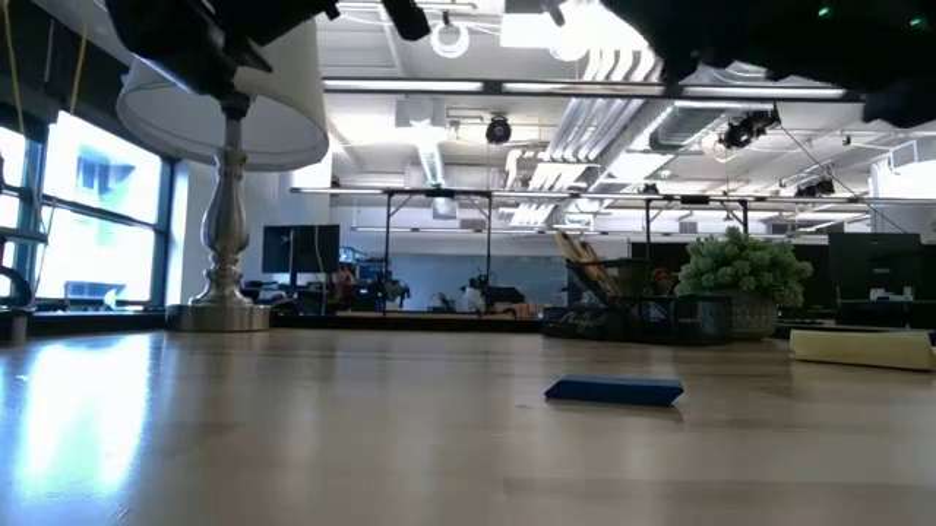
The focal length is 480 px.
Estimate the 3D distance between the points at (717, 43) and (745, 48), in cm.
3.8
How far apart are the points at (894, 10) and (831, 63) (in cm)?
4.4
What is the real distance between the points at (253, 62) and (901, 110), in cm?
48.4
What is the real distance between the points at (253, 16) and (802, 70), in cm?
39.2
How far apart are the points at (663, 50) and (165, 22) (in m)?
0.36
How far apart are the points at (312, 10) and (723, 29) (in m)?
0.30
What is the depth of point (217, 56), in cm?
36.2
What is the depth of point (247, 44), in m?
0.34
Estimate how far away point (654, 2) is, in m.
0.32
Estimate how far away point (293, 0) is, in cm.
34.6
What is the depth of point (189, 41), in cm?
33.6
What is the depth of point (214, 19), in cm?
39.8
